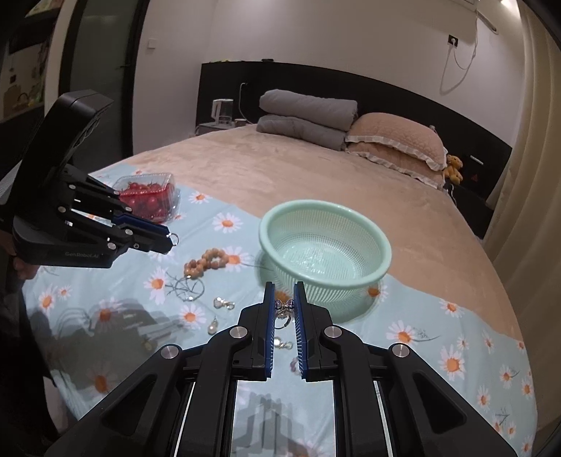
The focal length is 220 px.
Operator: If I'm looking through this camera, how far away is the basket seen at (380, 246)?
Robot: 340 mm
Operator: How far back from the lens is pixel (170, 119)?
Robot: 1853 mm
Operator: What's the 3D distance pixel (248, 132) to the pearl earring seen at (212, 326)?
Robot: 1287 mm
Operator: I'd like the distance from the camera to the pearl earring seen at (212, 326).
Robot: 259 mm
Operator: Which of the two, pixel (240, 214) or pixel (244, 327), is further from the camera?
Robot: pixel (240, 214)
